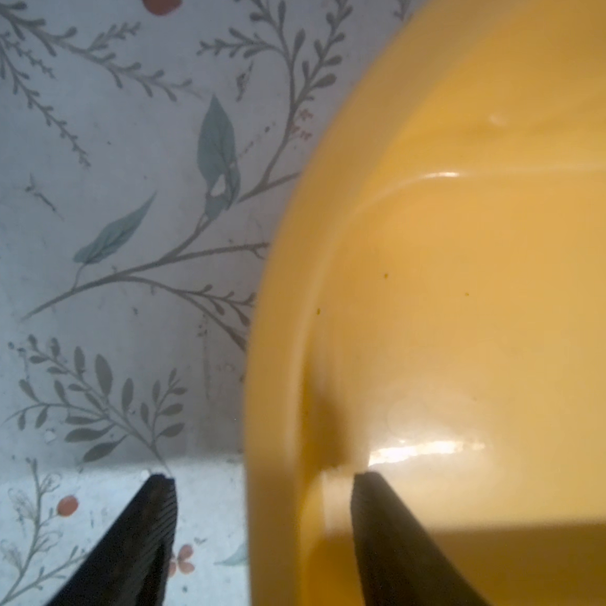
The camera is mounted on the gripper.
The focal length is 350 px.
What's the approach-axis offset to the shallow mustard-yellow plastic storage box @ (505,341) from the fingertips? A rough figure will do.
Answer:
About 2 centimetres
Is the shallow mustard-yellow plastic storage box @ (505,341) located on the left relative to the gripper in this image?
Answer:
No
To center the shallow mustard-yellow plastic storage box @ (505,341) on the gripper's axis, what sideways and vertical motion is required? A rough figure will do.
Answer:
Right by 7 centimetres, up by 3 centimetres
